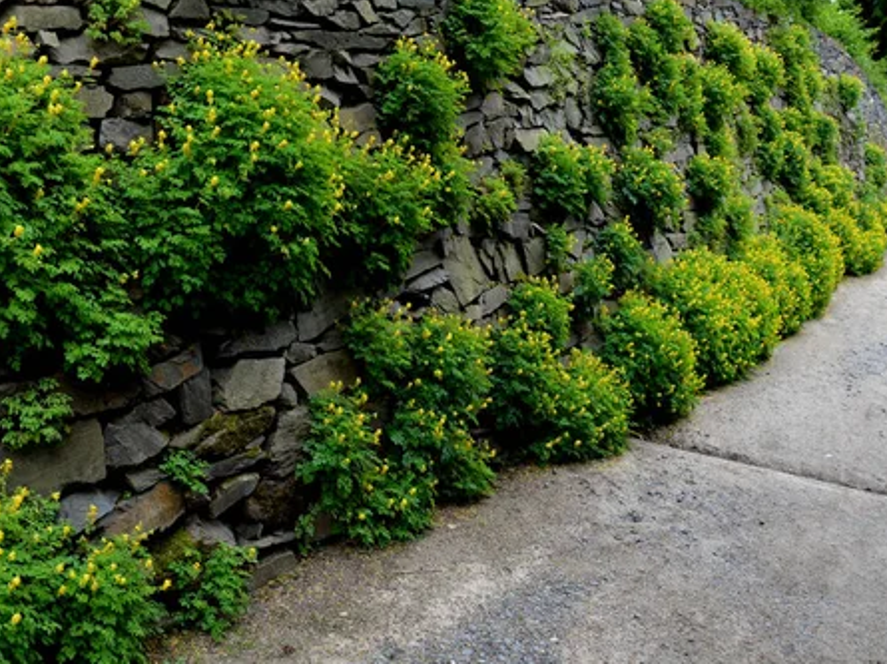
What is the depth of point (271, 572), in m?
4.031
